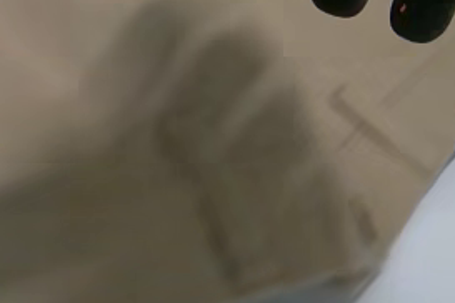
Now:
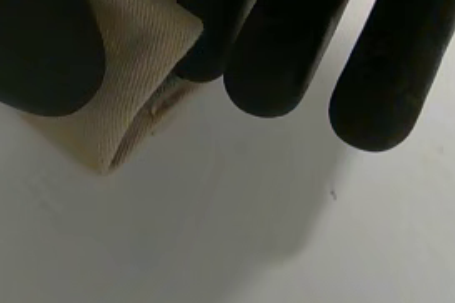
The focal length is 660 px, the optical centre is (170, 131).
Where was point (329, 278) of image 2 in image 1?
out of view
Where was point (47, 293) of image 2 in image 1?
out of view
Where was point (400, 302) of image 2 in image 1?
out of view
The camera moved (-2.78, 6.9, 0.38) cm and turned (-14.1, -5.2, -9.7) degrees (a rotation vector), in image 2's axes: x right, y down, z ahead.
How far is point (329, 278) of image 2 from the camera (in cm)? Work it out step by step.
Match in image 1: out of view, so can't triangulate
Estimated depth ≈ 13.9 cm
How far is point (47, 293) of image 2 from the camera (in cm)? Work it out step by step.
Match in image 1: out of view, so can't triangulate
Estimated depth ≈ 11.8 cm
